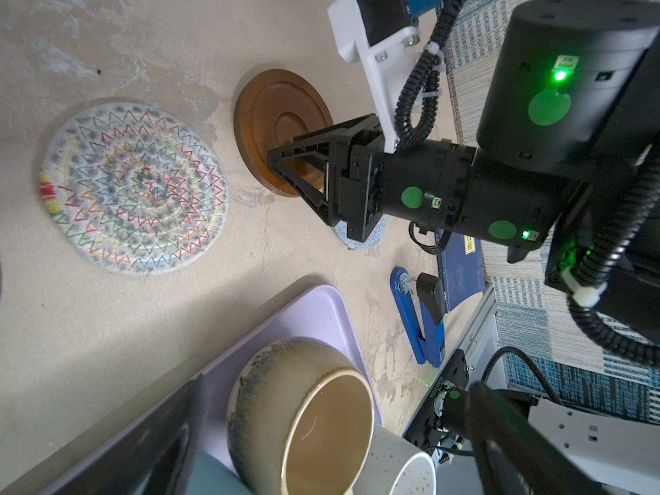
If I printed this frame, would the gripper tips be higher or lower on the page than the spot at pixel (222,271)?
lower
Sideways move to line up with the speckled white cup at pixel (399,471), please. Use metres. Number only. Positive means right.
0.048
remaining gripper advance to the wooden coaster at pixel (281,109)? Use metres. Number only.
0.207
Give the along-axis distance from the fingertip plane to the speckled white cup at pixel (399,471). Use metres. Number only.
0.056
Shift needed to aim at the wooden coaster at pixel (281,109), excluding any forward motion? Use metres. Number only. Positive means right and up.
-0.051, 0.074
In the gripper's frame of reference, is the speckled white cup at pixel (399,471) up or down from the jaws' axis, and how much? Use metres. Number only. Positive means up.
-0.164
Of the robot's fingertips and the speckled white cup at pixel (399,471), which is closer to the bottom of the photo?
the speckled white cup at pixel (399,471)
